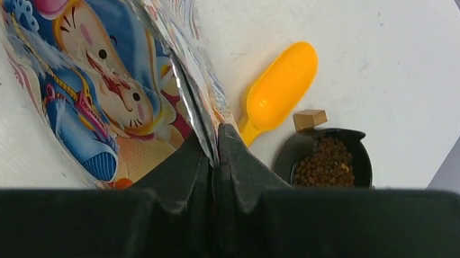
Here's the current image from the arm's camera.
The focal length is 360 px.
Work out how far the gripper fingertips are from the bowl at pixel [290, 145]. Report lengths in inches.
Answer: around 12.3 inches
